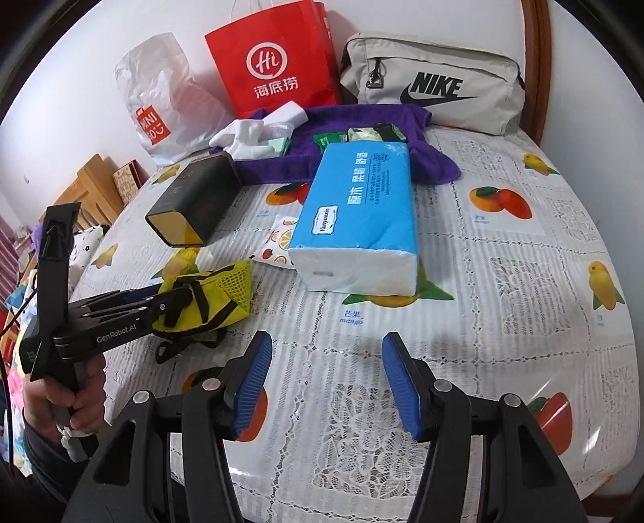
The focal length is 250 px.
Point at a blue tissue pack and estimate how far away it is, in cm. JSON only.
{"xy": [354, 237], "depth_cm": 15.7}
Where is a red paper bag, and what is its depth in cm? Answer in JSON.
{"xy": [271, 69], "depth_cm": 35.4}
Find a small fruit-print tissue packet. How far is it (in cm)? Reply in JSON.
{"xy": [273, 253], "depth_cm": 23.8}
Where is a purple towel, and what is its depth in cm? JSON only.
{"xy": [432, 167], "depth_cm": 24.7}
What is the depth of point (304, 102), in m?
0.413
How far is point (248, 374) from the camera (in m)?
0.081
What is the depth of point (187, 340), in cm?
19.1
